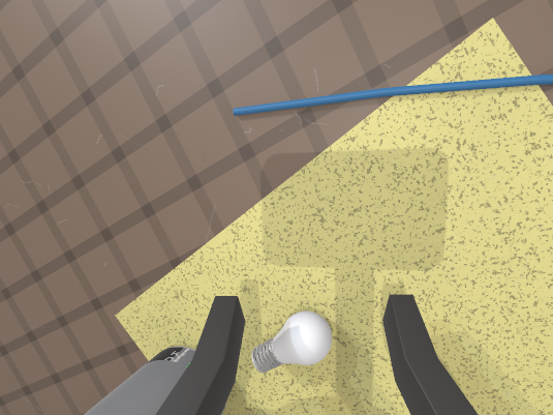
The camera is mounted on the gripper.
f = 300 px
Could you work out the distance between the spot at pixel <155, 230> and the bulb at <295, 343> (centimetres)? about 10.2 centimetres
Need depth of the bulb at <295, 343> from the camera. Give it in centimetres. about 13.3 centimetres
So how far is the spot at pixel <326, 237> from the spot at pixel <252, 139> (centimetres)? about 6.0 centimetres
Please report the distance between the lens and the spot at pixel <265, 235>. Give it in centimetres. about 15.9 centimetres
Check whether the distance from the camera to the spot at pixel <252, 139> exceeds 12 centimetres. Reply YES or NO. YES
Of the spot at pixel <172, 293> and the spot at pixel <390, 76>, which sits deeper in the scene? the spot at pixel <172, 293>
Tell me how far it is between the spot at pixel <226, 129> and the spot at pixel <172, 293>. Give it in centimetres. about 9.9 centimetres
